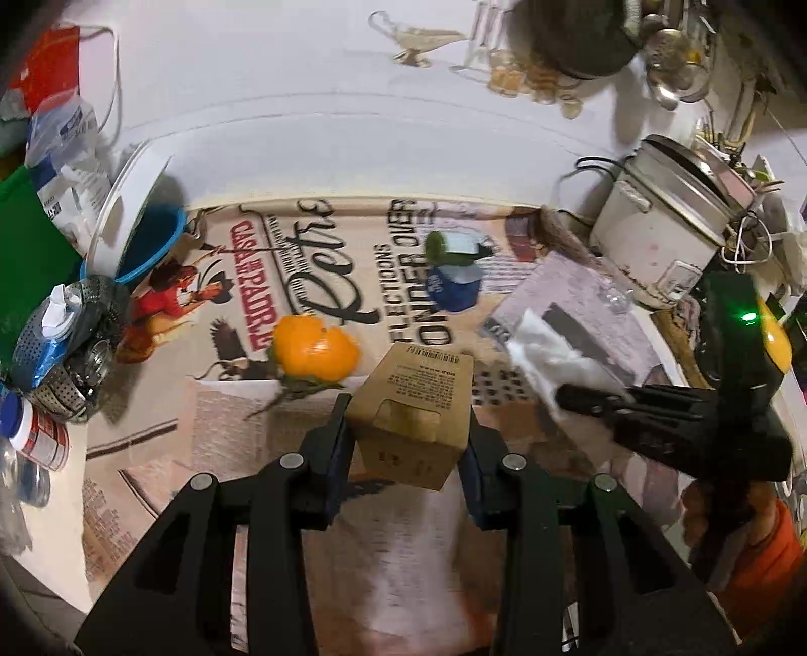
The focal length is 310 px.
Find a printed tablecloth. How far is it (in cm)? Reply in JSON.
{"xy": [312, 282], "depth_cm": 35.8}
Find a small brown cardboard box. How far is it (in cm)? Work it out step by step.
Location: (410, 408)
Edge pixels: (352, 400), (468, 427)
Apparent span = √((468 − 352)² + (427 − 400)²) = 119 px
Physical span ≈ 3.9 cm
Depth = focal length × physical span ÷ apparent span = 310 × 3.9 ÷ 119 = 10.2 cm
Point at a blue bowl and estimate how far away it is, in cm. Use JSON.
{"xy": [146, 247], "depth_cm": 29.8}
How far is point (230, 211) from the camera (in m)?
0.39
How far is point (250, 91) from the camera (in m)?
0.28
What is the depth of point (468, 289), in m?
0.34
